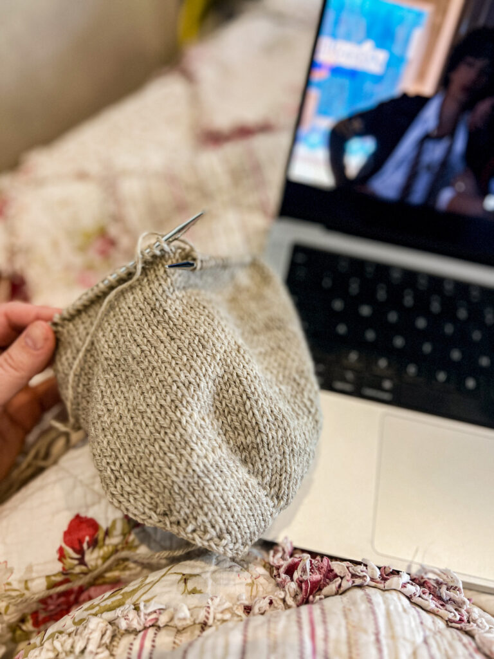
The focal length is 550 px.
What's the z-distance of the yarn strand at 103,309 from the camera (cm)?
29.7 cm or so.

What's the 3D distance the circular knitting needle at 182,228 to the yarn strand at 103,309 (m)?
Somewhere around 0.061 m.

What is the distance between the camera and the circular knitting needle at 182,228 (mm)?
Depth: 300 mm.

